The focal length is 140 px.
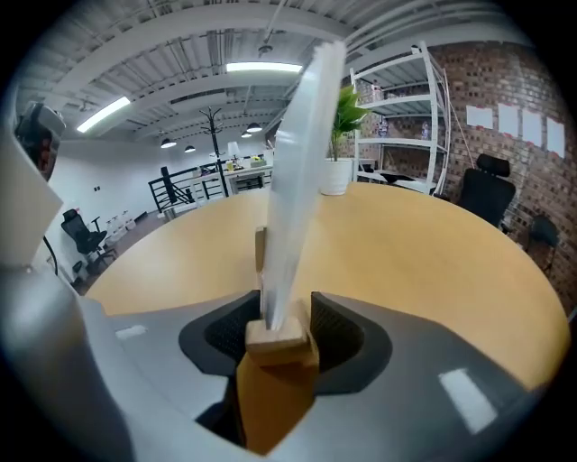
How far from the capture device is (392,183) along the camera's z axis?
122.4cm

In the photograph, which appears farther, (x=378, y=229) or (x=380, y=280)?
(x=378, y=229)

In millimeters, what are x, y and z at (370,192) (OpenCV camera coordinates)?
(278, -111, 399)

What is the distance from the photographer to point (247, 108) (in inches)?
141.70

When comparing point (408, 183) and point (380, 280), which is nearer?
point (380, 280)

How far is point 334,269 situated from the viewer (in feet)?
0.48

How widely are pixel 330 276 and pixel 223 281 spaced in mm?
125

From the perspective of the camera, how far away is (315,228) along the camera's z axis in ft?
0.76

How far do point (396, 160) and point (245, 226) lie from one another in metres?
2.35

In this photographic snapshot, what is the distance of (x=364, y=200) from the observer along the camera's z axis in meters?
0.33

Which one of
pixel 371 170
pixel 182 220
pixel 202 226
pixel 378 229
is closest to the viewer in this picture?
pixel 378 229

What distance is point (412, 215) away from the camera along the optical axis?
0.779 ft

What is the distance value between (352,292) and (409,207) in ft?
1.05

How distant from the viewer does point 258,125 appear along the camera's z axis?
12.619 ft

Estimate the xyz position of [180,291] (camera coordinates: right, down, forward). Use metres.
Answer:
(-0.132, 0.081, 0.134)

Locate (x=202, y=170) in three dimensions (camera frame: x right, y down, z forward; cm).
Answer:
(-171.2, -112.1, 238.9)

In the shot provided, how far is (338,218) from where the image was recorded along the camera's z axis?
25.6cm

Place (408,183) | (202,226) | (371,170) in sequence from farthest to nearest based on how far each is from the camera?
(371,170)
(408,183)
(202,226)

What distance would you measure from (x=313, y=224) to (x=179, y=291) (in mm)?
231

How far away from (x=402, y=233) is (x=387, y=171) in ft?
6.98

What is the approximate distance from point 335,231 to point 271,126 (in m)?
5.75

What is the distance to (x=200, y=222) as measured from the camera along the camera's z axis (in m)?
0.33

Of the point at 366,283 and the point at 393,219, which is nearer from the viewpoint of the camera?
the point at 366,283
